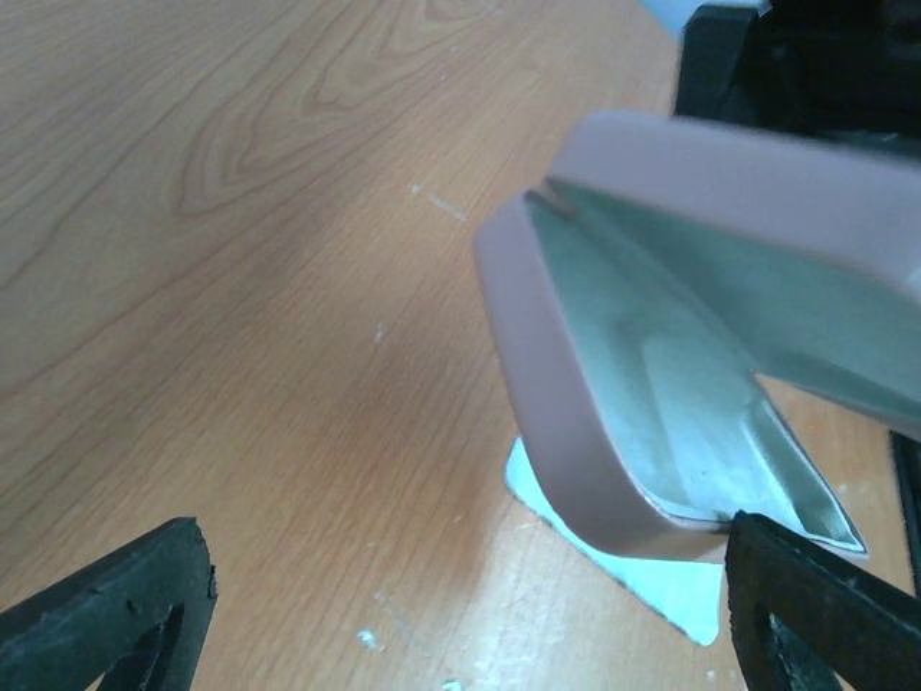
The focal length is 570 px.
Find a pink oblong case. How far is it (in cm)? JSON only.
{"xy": [721, 209], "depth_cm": 7.6}
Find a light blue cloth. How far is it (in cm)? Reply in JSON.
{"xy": [679, 589], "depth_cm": 27.1}
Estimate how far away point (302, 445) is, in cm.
19.9
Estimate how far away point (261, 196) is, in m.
0.234
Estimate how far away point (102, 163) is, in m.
0.201
